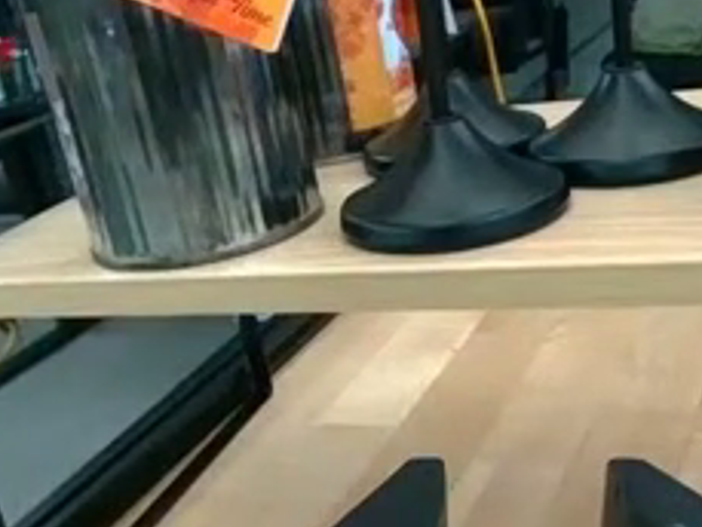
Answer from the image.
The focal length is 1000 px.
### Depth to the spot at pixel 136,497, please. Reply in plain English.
Close to 47.6 centimetres.

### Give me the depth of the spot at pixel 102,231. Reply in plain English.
31.6 centimetres from the camera.

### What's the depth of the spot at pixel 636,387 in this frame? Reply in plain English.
49.4 centimetres or so.

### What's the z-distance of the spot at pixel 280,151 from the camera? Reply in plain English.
It's roughly 31.3 centimetres from the lens.

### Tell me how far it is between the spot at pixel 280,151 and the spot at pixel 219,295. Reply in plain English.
Roughly 4.9 centimetres in a straight line.

